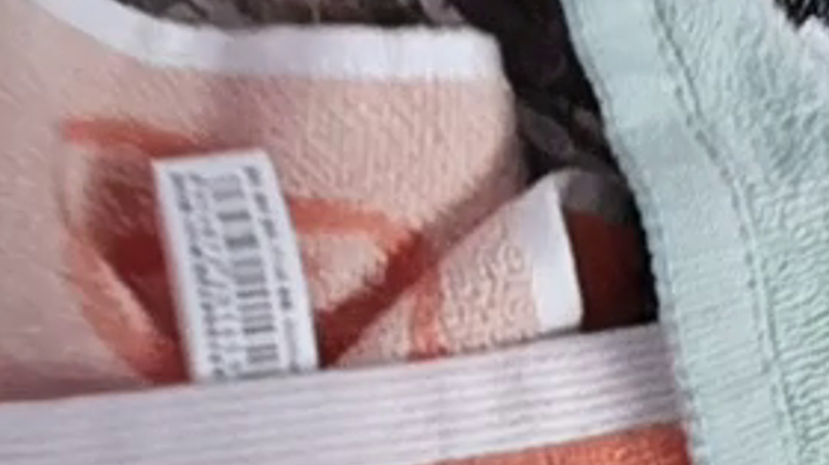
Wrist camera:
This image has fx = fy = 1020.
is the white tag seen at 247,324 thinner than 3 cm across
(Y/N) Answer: Y
